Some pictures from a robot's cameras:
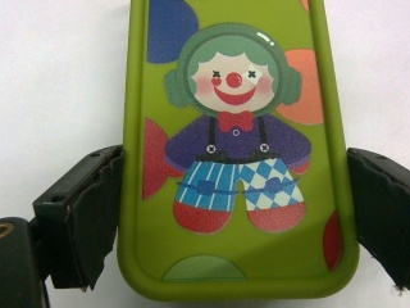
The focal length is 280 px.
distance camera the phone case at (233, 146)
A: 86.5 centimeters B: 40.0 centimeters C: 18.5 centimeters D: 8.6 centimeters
D
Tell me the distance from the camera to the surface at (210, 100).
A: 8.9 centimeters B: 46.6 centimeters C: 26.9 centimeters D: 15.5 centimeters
A
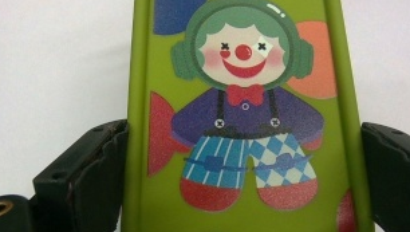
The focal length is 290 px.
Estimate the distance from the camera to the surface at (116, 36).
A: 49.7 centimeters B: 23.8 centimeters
B
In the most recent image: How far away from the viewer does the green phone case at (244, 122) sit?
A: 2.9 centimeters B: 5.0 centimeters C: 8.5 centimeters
C
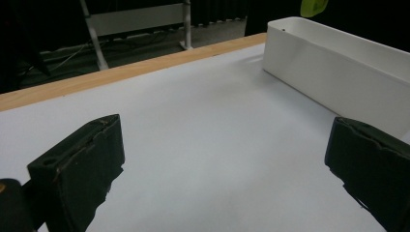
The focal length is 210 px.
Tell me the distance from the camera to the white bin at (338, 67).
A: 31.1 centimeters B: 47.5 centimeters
A
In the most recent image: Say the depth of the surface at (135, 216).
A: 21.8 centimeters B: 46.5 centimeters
A
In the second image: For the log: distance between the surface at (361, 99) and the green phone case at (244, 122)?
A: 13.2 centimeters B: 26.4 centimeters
A
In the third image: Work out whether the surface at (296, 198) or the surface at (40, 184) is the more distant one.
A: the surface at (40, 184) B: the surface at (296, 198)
B
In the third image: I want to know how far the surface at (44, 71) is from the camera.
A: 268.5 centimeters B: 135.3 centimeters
B
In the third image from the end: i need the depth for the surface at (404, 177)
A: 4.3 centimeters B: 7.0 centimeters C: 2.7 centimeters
B
